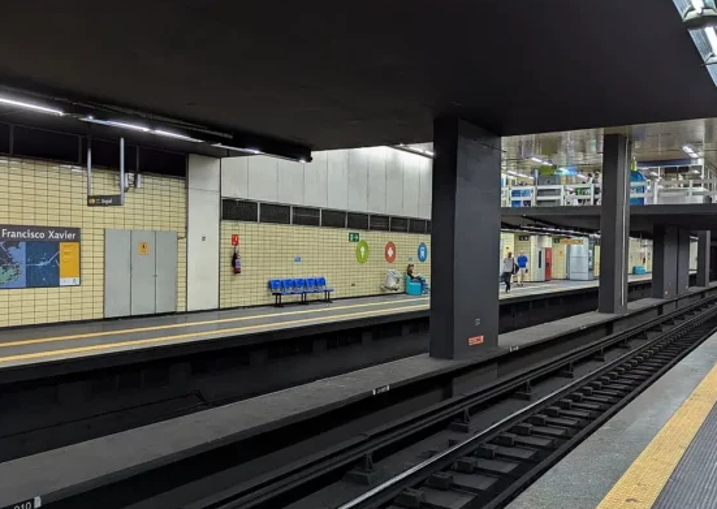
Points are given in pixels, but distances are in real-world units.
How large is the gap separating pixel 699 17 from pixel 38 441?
726 centimetres

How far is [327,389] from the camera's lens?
6.11 metres

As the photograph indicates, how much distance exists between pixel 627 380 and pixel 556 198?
8413mm

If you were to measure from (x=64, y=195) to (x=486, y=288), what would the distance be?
6768 mm

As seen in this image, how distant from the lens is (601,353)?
9.97 m

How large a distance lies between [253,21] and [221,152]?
7767 millimetres

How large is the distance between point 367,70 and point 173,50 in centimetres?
152

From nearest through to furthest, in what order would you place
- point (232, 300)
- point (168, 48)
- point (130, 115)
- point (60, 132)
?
point (168, 48) < point (130, 115) < point (60, 132) < point (232, 300)

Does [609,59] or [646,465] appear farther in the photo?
[609,59]

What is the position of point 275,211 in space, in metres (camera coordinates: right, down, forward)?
(-1.91, -0.99, 14.12)

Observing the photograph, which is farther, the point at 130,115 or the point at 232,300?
the point at 232,300

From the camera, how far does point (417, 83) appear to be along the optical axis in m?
5.47

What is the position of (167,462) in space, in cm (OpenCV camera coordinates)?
(-133, 146, 425)

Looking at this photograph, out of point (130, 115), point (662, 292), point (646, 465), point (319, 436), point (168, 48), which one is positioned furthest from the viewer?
point (662, 292)

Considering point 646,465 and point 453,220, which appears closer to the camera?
point 646,465

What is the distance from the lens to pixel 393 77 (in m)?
5.27

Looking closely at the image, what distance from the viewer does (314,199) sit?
15.2 meters

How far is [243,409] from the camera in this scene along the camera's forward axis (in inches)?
216

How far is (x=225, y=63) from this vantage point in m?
4.89

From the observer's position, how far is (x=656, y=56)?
447 cm

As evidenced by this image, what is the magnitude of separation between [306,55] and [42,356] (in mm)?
4528

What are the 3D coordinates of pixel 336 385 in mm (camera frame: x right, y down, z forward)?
(-225, 1368, 6250)

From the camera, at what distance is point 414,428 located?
5673 millimetres
